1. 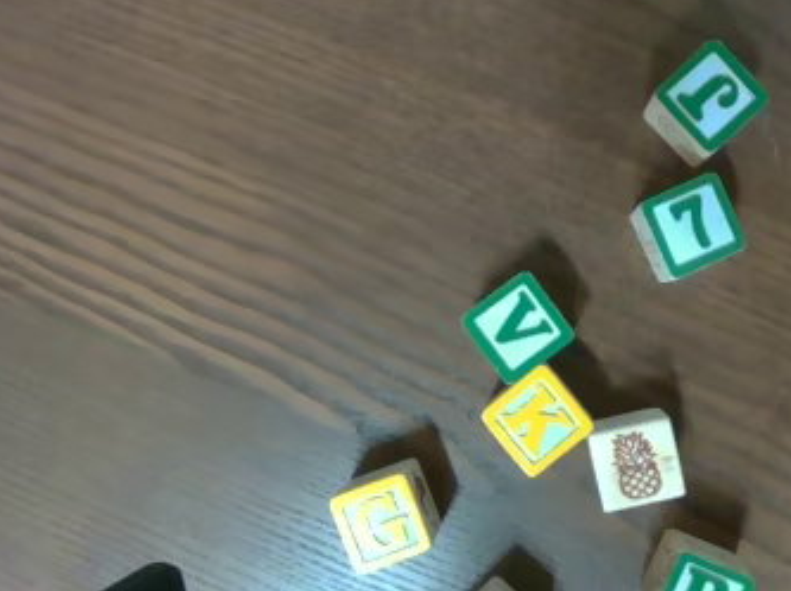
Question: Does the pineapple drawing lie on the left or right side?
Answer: Right

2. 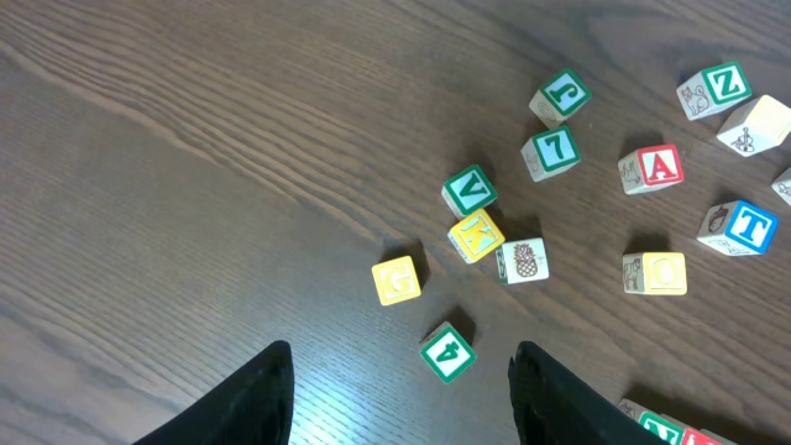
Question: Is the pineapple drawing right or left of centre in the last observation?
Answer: Right

